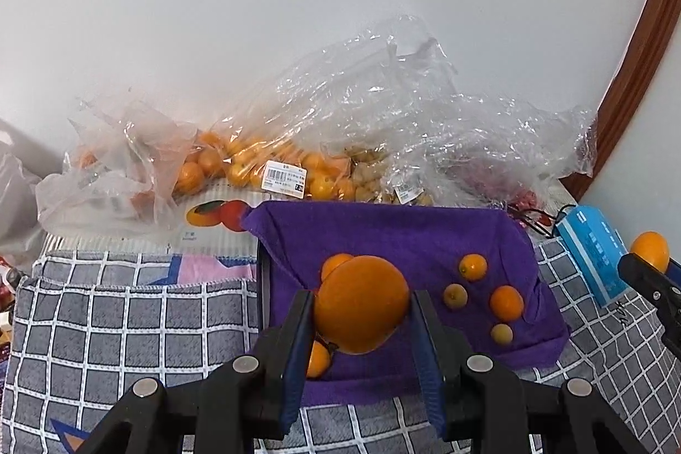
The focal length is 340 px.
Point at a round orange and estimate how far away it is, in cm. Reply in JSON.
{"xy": [362, 302], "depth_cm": 10.7}
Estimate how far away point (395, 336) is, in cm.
31.9
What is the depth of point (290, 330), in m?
0.09
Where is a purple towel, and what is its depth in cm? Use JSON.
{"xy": [426, 242], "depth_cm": 41.7}
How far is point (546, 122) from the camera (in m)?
0.32
